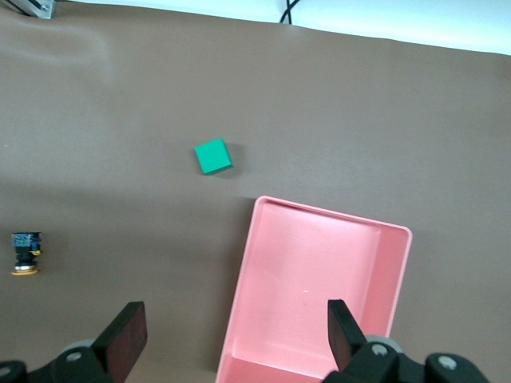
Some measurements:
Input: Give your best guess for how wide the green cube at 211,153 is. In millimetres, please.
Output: 52 millimetres
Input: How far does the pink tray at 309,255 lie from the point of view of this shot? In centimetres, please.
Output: 56.6 centimetres
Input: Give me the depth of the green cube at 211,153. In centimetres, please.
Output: 52.5 centimetres
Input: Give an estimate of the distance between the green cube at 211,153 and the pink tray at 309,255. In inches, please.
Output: 10.0 inches
